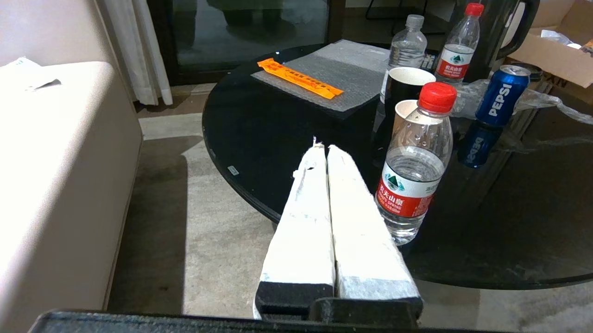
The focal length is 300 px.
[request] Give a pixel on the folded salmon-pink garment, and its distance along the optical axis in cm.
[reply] I'd need a view that shows the folded salmon-pink garment, and this one doesn't.
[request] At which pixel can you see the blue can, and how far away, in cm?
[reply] (502,95), 59 cm
